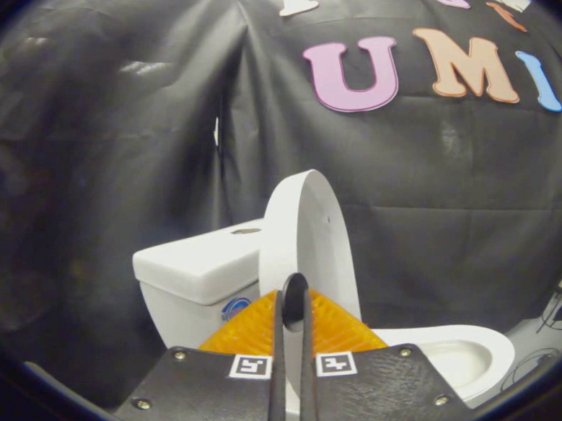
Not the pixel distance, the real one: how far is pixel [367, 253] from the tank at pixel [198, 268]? approximately 60 centimetres
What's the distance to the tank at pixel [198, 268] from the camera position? approximately 18 centimetres
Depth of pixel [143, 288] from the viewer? approximately 22 centimetres
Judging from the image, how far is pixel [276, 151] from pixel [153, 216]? approximately 43 centimetres
